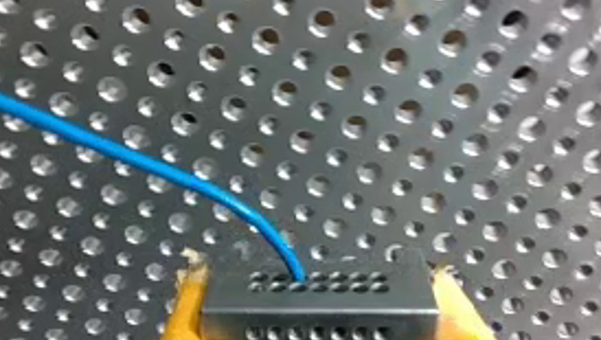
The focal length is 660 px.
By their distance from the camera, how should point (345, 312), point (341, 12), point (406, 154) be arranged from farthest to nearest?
point (406, 154) → point (341, 12) → point (345, 312)

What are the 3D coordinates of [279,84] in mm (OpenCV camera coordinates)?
(-7, -31, 239)

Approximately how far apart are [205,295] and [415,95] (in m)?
0.14

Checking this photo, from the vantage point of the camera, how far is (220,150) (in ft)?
0.83

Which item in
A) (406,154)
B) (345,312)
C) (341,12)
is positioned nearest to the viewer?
(345,312)

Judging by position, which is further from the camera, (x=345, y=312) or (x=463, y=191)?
(x=463, y=191)

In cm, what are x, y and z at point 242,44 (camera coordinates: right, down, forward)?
(-2.0, -4.3, 23.2)

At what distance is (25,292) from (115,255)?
4.8 centimetres

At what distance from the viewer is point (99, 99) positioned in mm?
245

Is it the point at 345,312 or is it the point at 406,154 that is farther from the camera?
the point at 406,154

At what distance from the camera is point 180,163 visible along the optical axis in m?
0.26

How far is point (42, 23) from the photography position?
0.23 metres

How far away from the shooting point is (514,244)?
263 mm

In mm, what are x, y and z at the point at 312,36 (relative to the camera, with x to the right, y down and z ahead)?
(4, -46, 228)

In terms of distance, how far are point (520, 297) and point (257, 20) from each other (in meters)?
0.16

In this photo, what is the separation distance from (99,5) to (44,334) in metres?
0.16

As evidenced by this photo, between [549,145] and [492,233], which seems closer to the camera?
[549,145]

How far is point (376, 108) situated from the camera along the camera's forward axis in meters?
0.24

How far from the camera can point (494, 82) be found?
0.23 meters

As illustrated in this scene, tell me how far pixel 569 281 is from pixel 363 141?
0.352ft

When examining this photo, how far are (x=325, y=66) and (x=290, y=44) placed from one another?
0.01m

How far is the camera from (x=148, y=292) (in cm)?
29.2

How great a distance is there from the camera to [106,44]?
23.5cm
